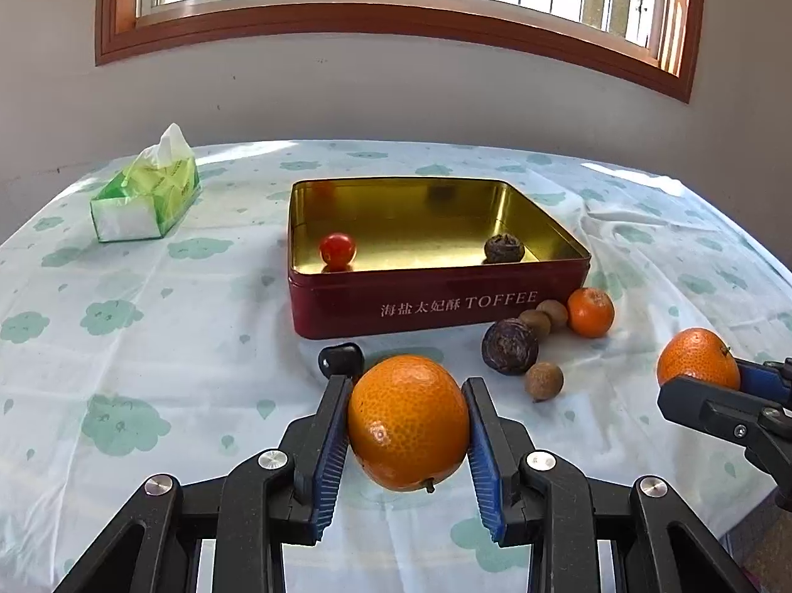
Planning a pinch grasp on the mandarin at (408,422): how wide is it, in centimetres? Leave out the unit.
3.3

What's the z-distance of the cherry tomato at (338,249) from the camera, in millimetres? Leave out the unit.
318

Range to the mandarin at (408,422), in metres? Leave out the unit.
0.094

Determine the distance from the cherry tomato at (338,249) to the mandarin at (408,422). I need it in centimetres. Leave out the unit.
24.0

